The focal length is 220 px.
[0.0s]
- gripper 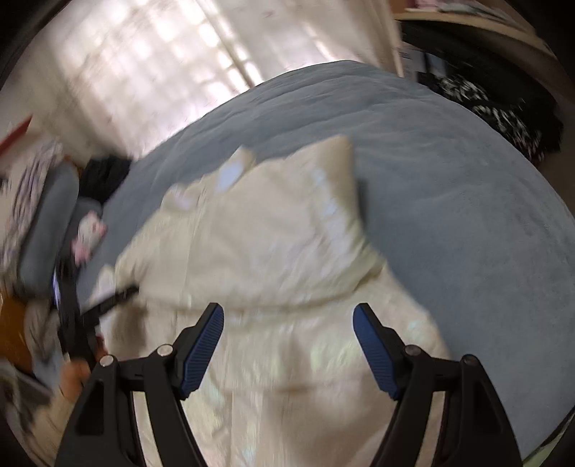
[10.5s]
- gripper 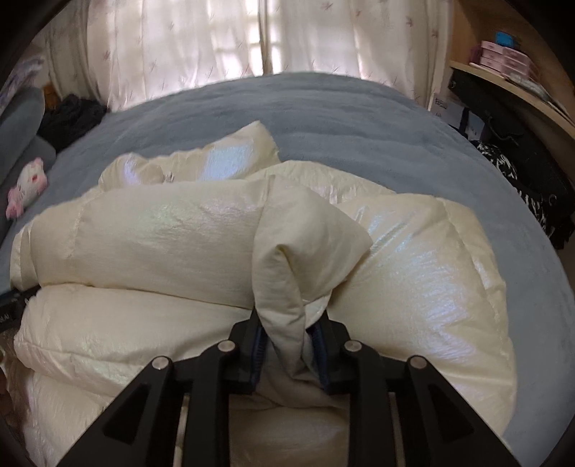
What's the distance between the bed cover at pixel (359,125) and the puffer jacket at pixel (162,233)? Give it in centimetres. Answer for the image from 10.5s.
About 41.1 cm.
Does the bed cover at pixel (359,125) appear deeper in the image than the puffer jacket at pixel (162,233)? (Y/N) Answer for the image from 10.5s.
Y.
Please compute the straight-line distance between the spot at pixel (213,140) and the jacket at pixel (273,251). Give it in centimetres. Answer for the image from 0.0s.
About 61.1 cm.
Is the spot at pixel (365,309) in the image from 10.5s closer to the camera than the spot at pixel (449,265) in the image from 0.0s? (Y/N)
Y.
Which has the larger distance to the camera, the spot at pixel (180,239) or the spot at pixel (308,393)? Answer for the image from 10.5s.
The spot at pixel (180,239).
